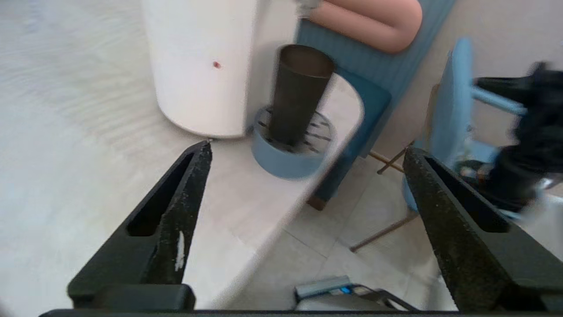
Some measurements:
Prompt: How far away does the tray @ x=286, y=159 sit from the point where this was shot? Measure in inches. Format: JSON
Response: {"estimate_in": 16.3}

Prompt: Tell me the distance from the viewpoint to the cup @ x=299, y=93. Measure in inches. Format: JSON
Response: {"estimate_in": 14.1}

Prompt: Camera-to-spot at pixel x=359, y=214 range? Measure in inches. Format: JSON
Response: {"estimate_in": 54.1}

Prompt: Along the viewing direction, how far away is the spot at pixel x=146, y=124? Measure in inches. Format: JSON
Response: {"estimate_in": 19.0}

Prompt: what depth is the spot at pixel x=148, y=140 at
Measure in inches. Format: JSON
Response: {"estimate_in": 18.0}

Prompt: Tell which is farther away: the spot at pixel x=509, y=245 or the spot at pixel x=190, y=92. Format: JSON
Response: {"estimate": "spot at pixel x=190, y=92"}

Prompt: Need depth of the spot at pixel x=37, y=198 from the camera. Measure in inches. Format: JSON
Response: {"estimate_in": 14.0}

